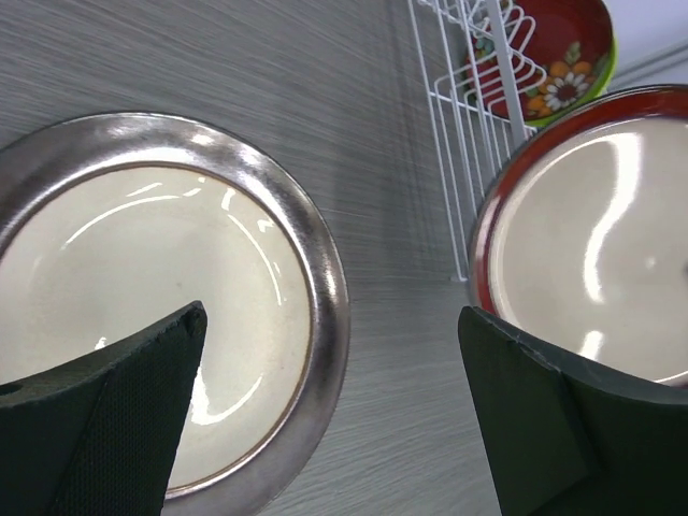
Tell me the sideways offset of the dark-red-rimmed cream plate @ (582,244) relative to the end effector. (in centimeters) Should be 15.0 cm right.
